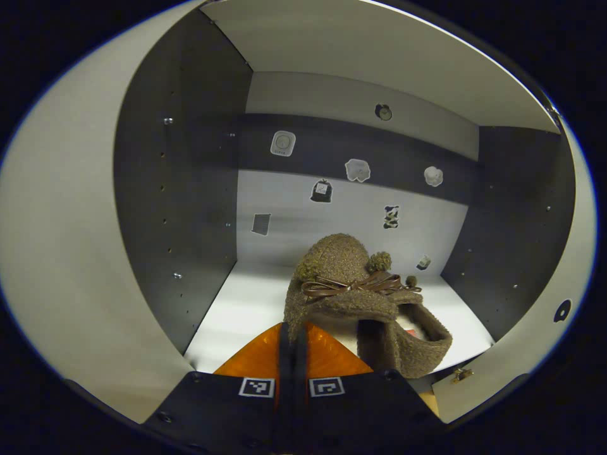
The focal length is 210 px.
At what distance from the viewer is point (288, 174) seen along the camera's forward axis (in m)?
0.34

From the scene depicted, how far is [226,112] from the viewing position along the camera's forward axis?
226mm

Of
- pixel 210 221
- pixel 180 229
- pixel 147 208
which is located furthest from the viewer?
pixel 210 221

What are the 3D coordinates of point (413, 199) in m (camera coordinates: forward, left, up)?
(0.359, -0.221, 0.064)

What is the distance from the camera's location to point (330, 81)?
0.27 m

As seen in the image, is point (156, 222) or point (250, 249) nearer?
point (156, 222)

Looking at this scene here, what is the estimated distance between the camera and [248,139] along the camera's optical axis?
315mm

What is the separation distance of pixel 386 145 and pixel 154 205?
14.13 inches

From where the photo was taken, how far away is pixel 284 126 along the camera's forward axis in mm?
307

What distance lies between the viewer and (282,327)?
0.12 meters

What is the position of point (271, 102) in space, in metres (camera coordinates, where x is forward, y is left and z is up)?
(0.287, 0.052, 0.248)

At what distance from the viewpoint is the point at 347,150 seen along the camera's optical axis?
12.75 inches

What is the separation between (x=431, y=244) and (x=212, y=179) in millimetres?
468

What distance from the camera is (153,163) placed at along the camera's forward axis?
0.384ft

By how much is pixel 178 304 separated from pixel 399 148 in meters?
0.43

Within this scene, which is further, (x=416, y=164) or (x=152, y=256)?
(x=416, y=164)

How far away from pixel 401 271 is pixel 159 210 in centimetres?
48.6

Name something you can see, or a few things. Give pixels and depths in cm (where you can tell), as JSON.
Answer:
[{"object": "cabinet shelf", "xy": [242, 309], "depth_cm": 29.1}, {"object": "brown fuzzy shoe", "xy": [347, 288]}]
